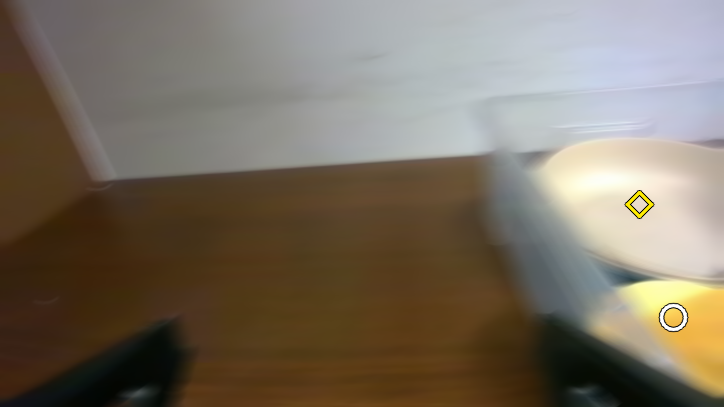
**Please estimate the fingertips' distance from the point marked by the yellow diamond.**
around 40.1 cm

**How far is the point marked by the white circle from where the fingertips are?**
around 24.0 cm

